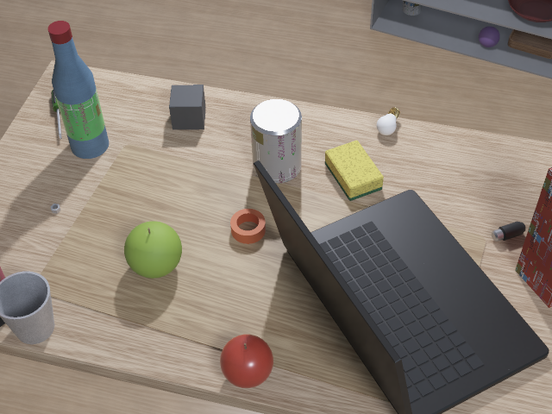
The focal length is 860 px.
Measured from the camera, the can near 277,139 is 122 centimetres away.
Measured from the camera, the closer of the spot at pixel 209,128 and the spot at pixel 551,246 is the spot at pixel 551,246.
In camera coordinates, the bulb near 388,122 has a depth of 134 centimetres.
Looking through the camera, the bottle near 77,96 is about 124 centimetres away.
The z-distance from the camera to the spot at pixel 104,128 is 133 centimetres.
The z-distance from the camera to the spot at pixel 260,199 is 128 centimetres.
